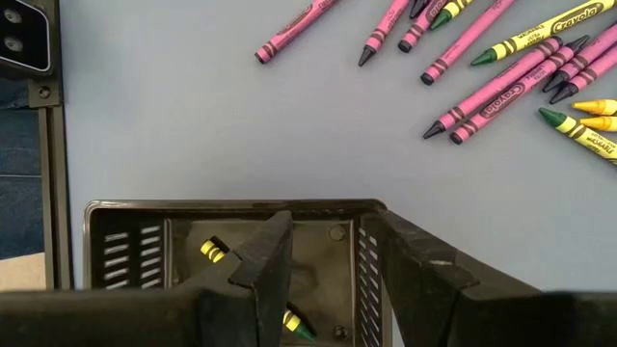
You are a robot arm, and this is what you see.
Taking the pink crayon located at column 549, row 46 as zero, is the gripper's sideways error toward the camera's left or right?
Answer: left
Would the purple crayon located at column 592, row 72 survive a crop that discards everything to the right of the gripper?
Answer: no
